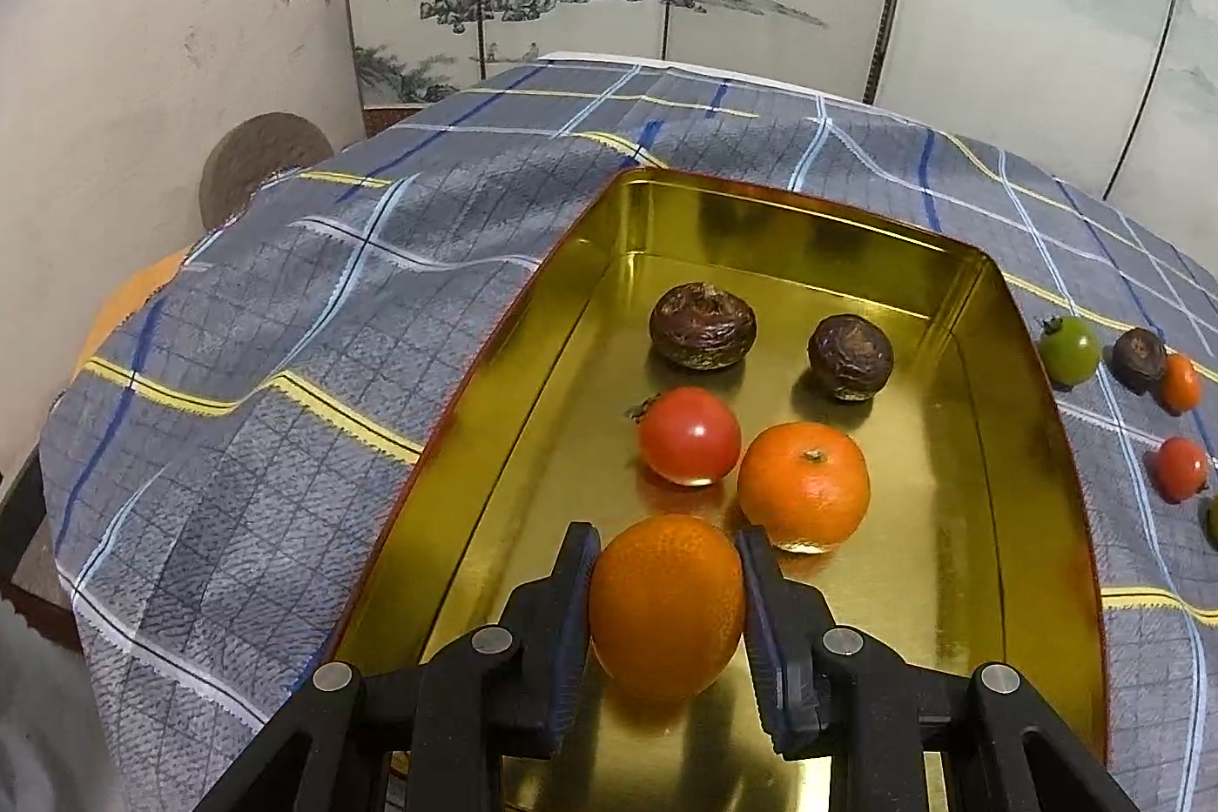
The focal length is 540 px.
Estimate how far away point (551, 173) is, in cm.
26.7
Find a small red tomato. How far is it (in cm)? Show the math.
Pixel: (688, 432)
Edge pixels: (638, 436), (740, 436)
Size in pixels = 740 − 638 = 102 px
Physical size ≈ 3.1 cm
Distance = focal length × physical size ÷ size in pixels = 540 × 3.1 ÷ 102 = 16.4 cm
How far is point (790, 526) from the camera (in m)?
0.142
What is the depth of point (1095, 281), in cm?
31.3
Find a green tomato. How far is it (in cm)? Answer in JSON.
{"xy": [1070, 350], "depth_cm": 20.8}
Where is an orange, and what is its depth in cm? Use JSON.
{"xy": [669, 581], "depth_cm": 9.4}
